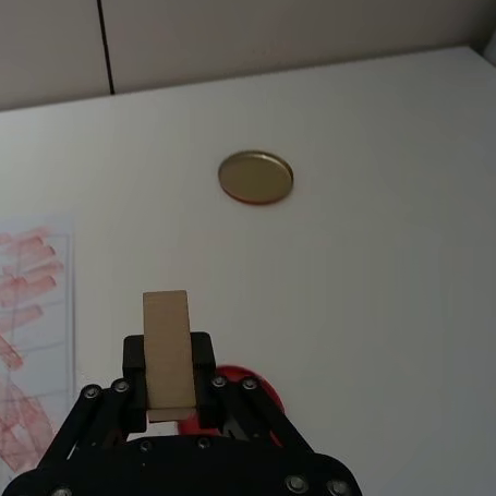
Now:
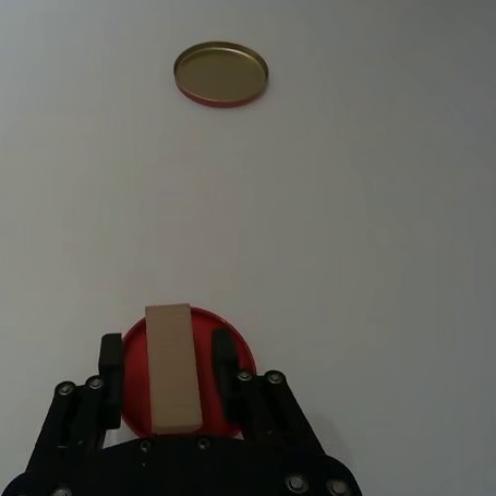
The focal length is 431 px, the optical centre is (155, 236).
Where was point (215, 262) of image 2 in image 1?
[253, 330]
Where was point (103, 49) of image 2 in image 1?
[161, 155]
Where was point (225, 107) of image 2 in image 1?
[259, 204]
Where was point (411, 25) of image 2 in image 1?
[410, 136]
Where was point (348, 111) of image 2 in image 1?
[358, 209]
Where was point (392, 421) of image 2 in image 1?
[393, 460]
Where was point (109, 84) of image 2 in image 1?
[167, 184]
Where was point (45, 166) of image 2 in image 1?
[119, 250]
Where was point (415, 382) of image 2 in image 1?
[412, 430]
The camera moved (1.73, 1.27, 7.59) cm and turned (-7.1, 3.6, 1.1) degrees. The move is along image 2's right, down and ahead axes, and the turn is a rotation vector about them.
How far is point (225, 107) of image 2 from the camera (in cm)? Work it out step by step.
Same point in image 1: (259, 204)
Lens distortion: small
Without the rotation = (259, 204) rotated by (7.1, -3.6, -1.1) degrees = (231, 149)
Parallax in y = 149 - 107 = 42 px
Pixels from centre = 149 - 236 = -87 px
Depth = (focal length * move down - pixels from centre * move ahead) / parallax = (431 * 1.27 - (-87) * 7.59) / 42 = (547.37 - (-660.33)) / 42 = 1207.7 / 42 = 28.8 cm
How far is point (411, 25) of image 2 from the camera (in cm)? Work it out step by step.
Same point in image 1: (410, 136)
Lens distortion: small
Without the rotation = (410, 136) rotated by (7.1, -3.6, -1.1) degrees = (381, 78)
Parallax in y = 78 - 25 = 53 px
Pixels from centre = 78 - 236 = -158 px
Depth = (focal length * move down - pixels from centre * move ahead) / parallax = (431 * 1.27 - (-158) * 7.59) / 53 = (547.37 - (-1199.22)) / 53 = 1746.59 / 53 = 33.0 cm
